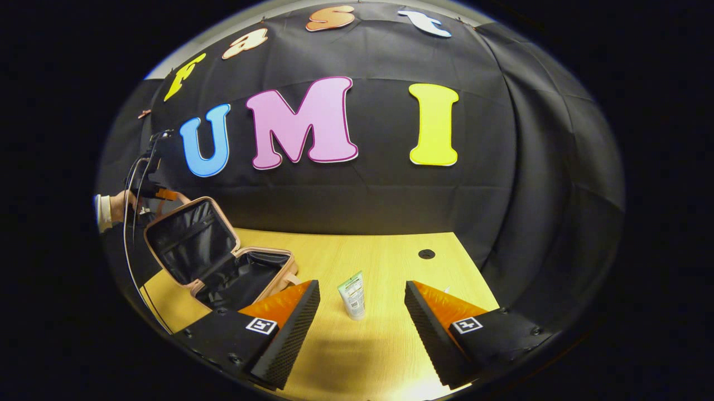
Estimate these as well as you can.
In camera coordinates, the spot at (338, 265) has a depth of 51.6 centimeters.
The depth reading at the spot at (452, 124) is 46.0 centimeters.
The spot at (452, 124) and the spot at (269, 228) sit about 83.6 centimeters from each other.
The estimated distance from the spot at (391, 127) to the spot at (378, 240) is 44.2 centimeters.
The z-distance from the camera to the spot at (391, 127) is 47.6 centimeters.
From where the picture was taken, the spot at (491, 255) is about 63.2 centimeters away.
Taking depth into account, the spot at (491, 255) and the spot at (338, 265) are 69.1 centimeters apart.
